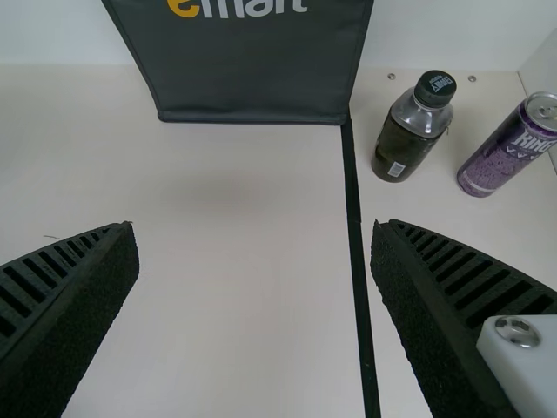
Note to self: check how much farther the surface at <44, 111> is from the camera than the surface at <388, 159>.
Around 8.8 cm.

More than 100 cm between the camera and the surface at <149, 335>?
Nope.

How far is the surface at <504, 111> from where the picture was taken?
Around 56.6 cm.

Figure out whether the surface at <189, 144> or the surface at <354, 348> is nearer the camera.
The surface at <354, 348>.

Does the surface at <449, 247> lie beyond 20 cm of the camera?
Nope.

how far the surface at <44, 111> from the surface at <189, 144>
Around 24.8 cm.

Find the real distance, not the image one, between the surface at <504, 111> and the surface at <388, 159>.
Around 27.3 cm.

